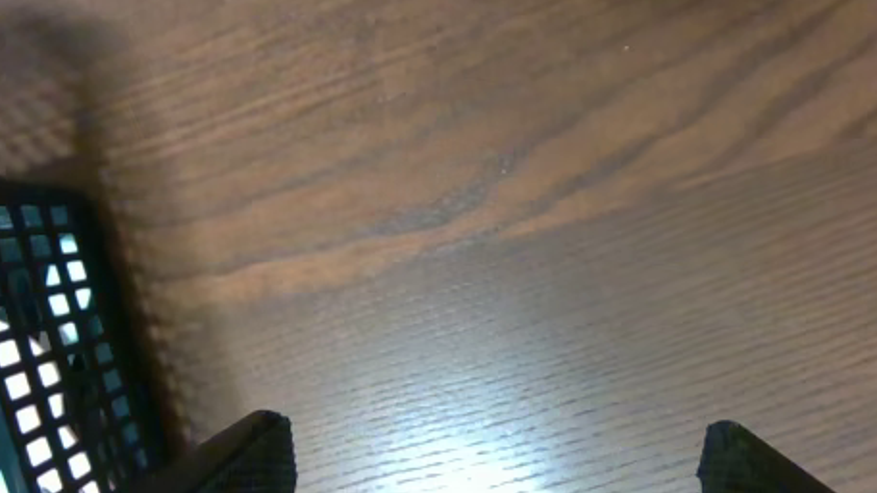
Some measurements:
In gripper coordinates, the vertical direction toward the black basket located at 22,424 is down.
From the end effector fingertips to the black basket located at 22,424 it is 0.208 m.
